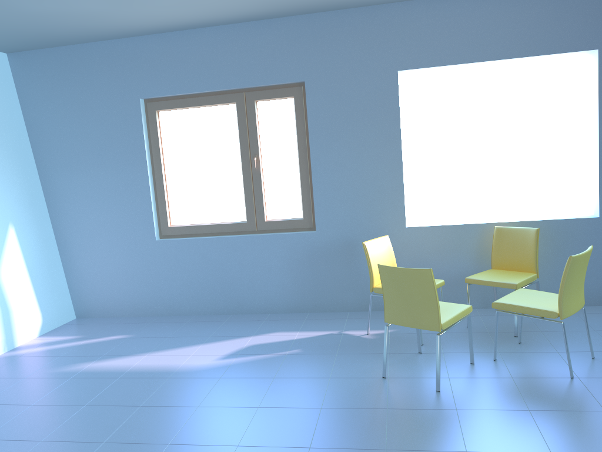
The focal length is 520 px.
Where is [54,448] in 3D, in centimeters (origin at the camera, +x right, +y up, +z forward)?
(-124, -112, 262)

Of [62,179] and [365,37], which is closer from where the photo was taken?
[365,37]

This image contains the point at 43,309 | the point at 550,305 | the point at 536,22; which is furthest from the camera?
the point at 43,309

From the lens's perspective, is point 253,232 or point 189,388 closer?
point 189,388

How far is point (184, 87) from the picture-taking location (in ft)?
14.8

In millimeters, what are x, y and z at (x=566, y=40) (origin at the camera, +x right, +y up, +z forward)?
(2001, 1394, 3930)

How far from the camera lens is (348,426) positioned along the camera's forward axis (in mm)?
2609

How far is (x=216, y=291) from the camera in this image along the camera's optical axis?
4.71 metres

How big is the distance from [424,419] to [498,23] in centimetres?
301

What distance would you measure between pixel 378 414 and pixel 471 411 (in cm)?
47

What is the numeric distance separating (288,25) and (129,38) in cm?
141

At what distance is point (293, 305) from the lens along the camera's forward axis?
4.60 metres

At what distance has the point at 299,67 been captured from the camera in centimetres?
430

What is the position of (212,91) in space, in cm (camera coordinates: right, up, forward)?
(-76, 116, 451)

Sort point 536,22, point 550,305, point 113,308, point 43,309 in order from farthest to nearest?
point 113,308 > point 43,309 > point 536,22 > point 550,305

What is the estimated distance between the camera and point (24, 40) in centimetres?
435

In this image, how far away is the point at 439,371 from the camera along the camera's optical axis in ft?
9.50

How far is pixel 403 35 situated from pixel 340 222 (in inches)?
62.3

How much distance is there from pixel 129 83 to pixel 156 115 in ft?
1.16

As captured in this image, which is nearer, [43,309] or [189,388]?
[189,388]

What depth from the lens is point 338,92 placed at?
14.0 ft

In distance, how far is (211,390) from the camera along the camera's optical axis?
10.3 ft

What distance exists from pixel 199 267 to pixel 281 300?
804 mm
